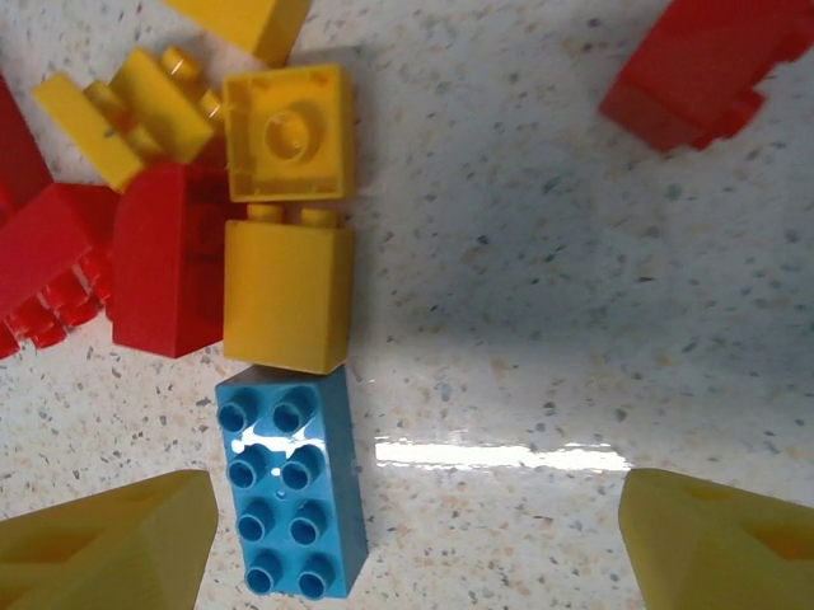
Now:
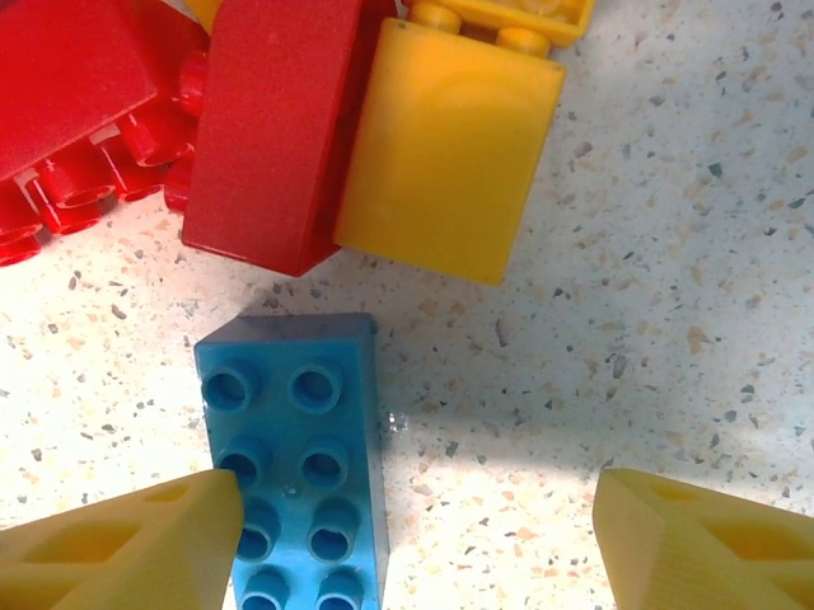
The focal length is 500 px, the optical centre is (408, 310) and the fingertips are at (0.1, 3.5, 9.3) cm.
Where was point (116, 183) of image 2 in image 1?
[88, 295]
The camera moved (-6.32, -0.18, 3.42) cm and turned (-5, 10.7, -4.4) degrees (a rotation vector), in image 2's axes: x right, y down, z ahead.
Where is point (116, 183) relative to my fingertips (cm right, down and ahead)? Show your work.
Match in image 1: (88, 295)
Lens distortion: small
Without the rotation = (88, 295) rotated by (5, -10.7, 4.4) degrees = (-63, 212)
Shift in x = -63 - 116 = -179 px
Pixels from centre = -63 - 408 = -471 px
Depth = (focal length * move right - pixels from centre * move ahead) / shift = (500 * (-6.32) - (-471) * 3.42) / (-179) = (-3160 - (-1610.82)) / (-179) = -1549.18 / (-179) = 8.7 cm
Right of the camera = (x - centre x) * depth / focal length = (116 - 408) * 8.7 / 500 = -5.1 cm
Down from the camera = (y - centre y) * depth / focal length = (183 - 310) * 8.7 / 500 = -2.2 cm
From the fingertips = (right, down, depth) - fingertips = (-5.1, -2.2, 8.7) - (0.1, 3.5, 9.3) = (-5.2, -5.7, -0.6) cm
Between the fingers? no
